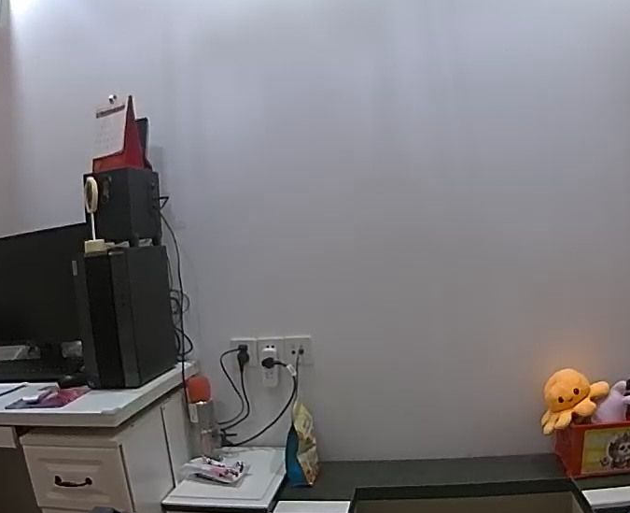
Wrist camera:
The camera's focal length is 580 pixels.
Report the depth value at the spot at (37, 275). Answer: That's 63.8in.
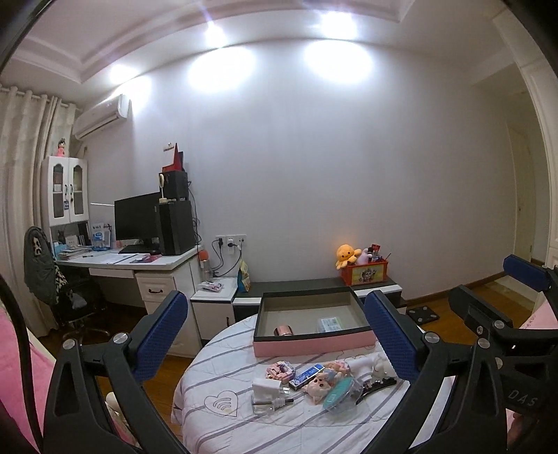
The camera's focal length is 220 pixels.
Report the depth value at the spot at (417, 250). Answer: That's 60.4in.
